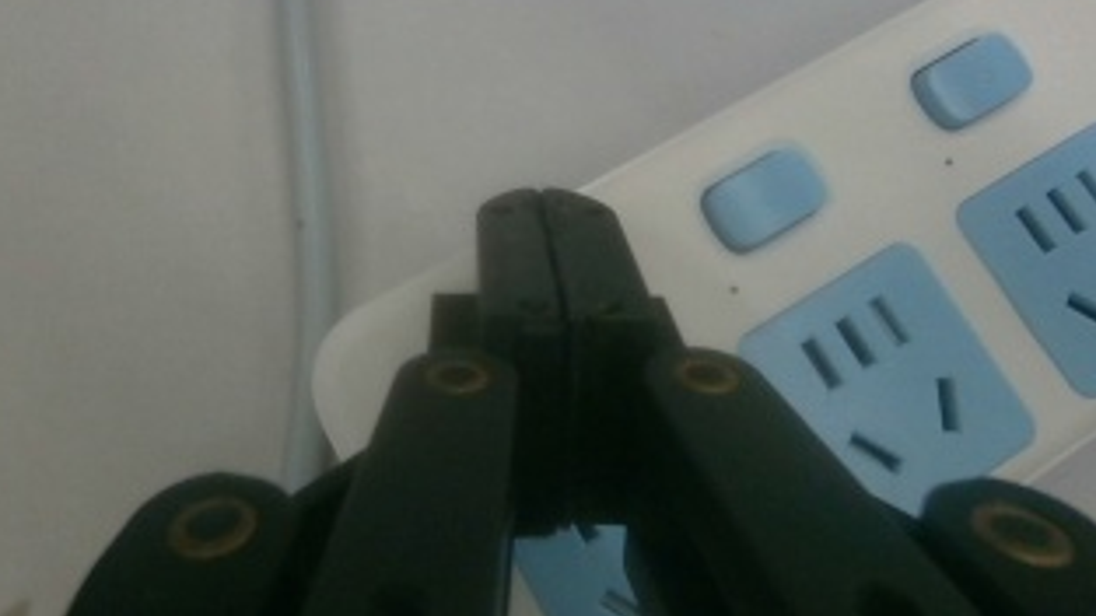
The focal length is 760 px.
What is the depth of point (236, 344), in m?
0.139
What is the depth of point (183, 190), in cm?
14.6
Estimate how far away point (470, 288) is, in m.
0.094
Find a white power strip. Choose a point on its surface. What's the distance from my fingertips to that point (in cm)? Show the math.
Where the fingertips would meet: pixel (531, 247), depth ~ 11.2 cm
White power strip: pixel (852, 204), depth ~ 11.9 cm
Forward = object depth - fingertip depth = 11.9 - 11.2 = 0.7 cm
Right of the fingertips ~ 5.1 cm
Down from the fingertips ~ -0.6 cm
Distance = sqrt(forward**2 + right**2 + down**2) = sqrt(0.7**2 + 5.1**2 + (-0.6)**2) = 5.2 cm
